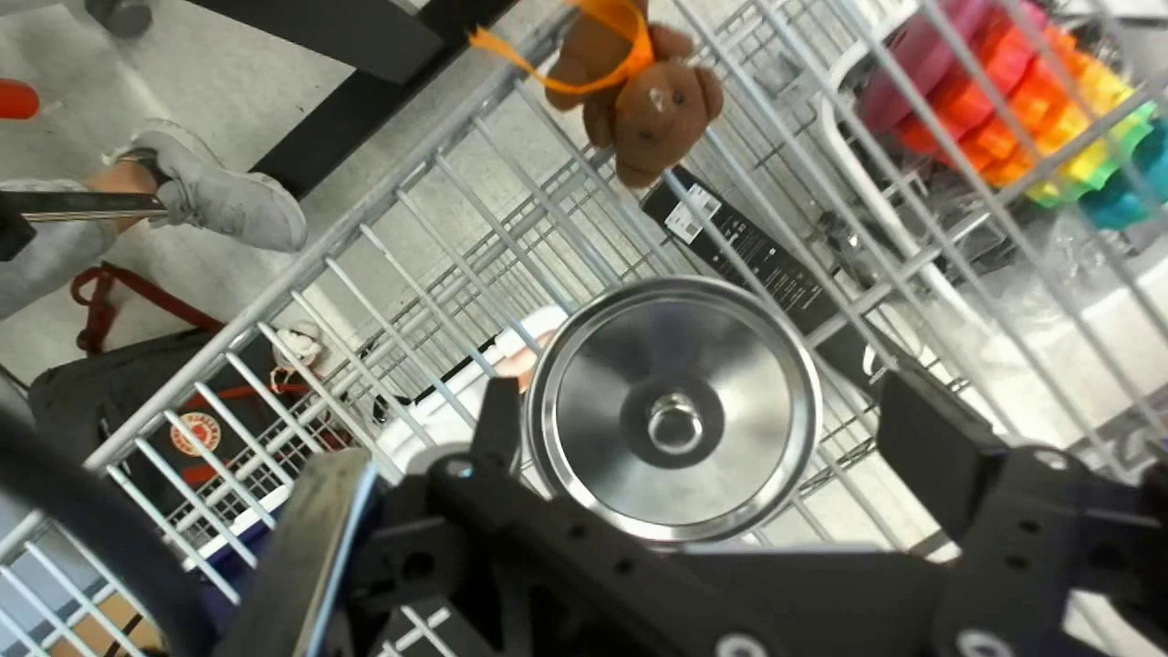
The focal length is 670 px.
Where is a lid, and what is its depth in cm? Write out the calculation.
Location: (620, 365)
Opposite edges: (548, 345), (803, 468)
Size in pixels = sqrt((803 - 548)^2 + (468 - 345)^2) = 283 px
Physical size ≈ 10.2 cm
Distance from the camera = focal length * physical size / size in pixels = 670 * 10.2 / 283 = 24.1 cm
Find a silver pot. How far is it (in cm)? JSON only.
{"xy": [816, 402], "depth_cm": 23.5}
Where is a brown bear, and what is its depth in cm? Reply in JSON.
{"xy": [662, 115], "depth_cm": 21.2}
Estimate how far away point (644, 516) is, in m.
0.258
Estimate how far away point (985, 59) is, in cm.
53.9
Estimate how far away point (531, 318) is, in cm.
69.7
